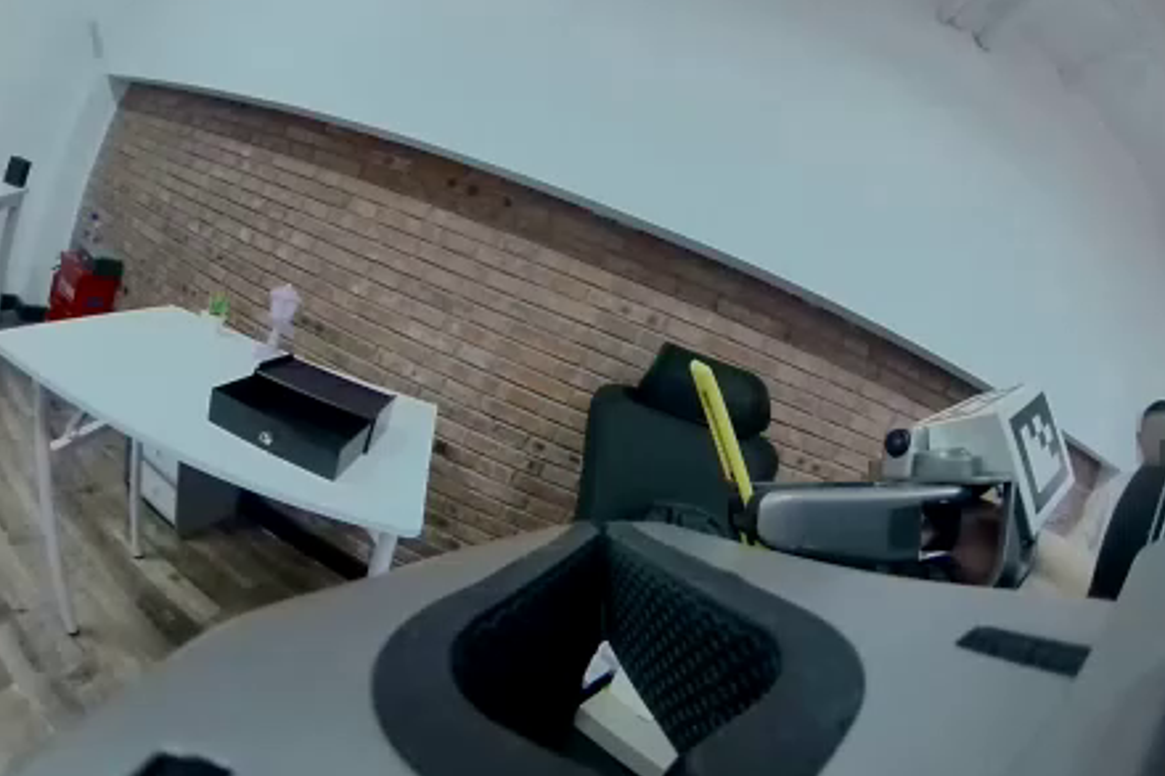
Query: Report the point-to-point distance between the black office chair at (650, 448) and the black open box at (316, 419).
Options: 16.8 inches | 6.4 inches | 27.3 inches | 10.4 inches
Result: 27.3 inches
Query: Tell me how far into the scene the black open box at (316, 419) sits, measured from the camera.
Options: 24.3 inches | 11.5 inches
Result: 24.3 inches
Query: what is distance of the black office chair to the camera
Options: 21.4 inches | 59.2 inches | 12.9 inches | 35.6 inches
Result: 35.6 inches
